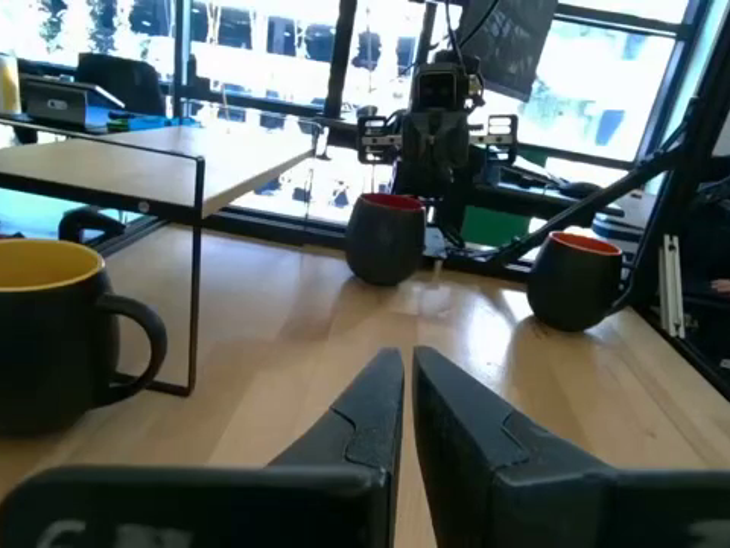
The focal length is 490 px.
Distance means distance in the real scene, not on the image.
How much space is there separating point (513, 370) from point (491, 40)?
0.98 meters

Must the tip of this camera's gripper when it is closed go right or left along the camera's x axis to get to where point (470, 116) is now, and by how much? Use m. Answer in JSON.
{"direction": "right", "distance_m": 0.121}

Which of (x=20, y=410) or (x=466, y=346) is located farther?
(x=466, y=346)

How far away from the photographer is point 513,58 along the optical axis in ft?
4.34

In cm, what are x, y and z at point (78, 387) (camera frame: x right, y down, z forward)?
(-17.6, 6.9, 29.6)

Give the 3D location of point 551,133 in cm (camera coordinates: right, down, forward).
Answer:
(136.9, -103.5, 364.3)

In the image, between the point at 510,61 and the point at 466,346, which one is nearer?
the point at 466,346

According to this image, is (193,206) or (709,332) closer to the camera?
(193,206)

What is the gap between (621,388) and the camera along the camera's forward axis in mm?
497

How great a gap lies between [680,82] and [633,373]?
3773 millimetres

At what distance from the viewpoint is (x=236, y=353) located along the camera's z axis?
0.43m

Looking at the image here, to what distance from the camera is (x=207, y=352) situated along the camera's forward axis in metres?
0.43

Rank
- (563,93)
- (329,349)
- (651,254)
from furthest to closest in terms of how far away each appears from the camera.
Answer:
(563,93), (651,254), (329,349)

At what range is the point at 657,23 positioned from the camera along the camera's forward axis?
3366 millimetres

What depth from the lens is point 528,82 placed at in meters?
1.46

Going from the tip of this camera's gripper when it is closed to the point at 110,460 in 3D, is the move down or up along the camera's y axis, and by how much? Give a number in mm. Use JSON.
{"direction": "down", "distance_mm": 94}

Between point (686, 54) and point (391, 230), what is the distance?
12.573 ft

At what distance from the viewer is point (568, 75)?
3503mm

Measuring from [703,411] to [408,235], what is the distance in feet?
1.17

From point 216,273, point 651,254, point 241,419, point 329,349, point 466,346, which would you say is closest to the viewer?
point 241,419

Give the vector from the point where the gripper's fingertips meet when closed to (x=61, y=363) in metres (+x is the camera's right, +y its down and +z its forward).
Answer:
(-0.185, 0.032, 0.172)

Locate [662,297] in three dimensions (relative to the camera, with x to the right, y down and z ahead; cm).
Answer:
(41.6, 3.3, 69.2)

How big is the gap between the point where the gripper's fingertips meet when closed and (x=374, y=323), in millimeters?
431

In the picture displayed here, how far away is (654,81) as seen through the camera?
3.48 metres

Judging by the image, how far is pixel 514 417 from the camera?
72 millimetres

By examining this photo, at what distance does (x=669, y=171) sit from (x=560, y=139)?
324.3 cm

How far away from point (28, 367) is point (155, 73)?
2.66 metres
